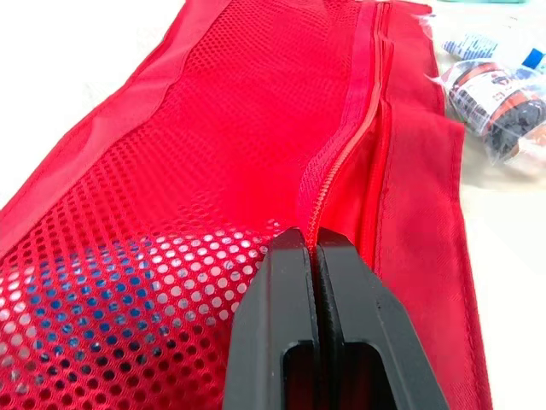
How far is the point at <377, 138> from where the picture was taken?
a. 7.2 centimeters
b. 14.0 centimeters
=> b
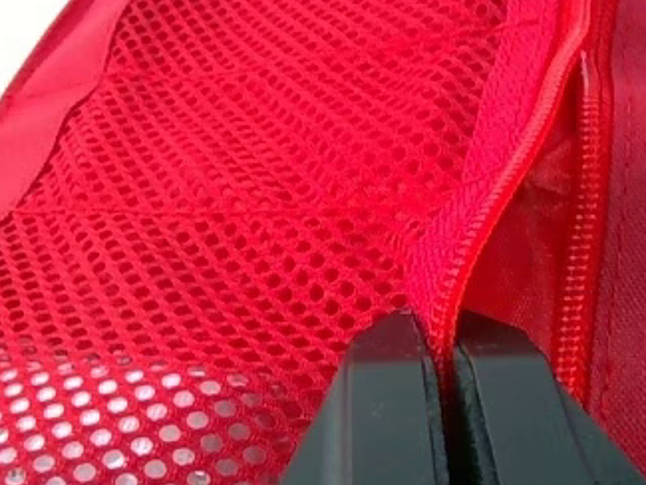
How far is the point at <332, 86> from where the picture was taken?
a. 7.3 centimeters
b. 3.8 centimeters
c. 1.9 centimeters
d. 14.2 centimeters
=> d
